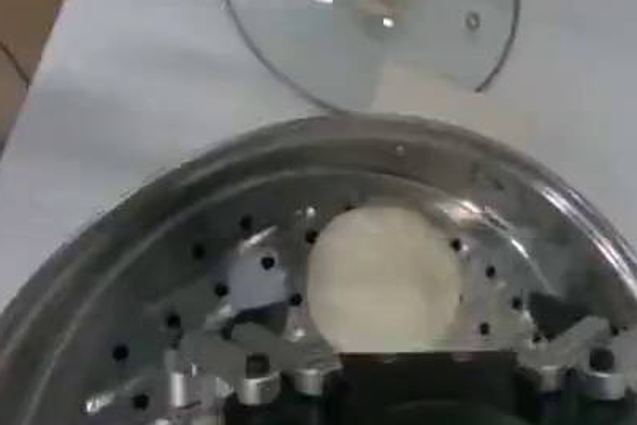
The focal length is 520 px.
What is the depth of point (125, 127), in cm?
39.1
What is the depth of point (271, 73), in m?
0.43
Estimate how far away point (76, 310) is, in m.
0.22
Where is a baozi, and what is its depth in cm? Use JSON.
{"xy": [382, 279], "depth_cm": 21.9}
